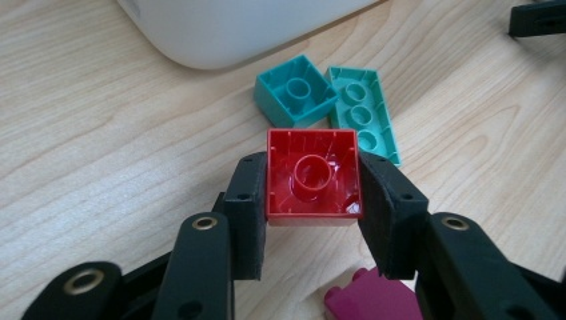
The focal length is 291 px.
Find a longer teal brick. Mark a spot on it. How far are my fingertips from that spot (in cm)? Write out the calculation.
Where the fingertips would meet: at (307, 179), depth ~ 11.4 cm
Longer teal brick: at (360, 111), depth ~ 16.6 cm
Ahead = object depth - fingertip depth = 16.6 - 11.4 = 5.2 cm
Right of the fingertips ~ 3.5 cm
Down from the fingertips ~ -3.6 cm
Straight-line distance = sqrt(ahead**2 + right**2 + down**2) = sqrt(5.2**2 + 3.5**2 + (-3.6)**2) = 7.2 cm
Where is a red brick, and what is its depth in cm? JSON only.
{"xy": [311, 175], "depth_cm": 10.4}
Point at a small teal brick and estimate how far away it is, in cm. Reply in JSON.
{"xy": [295, 88], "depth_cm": 15.4}
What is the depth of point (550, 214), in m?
0.18
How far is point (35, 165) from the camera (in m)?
0.13
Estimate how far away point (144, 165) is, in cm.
13.8
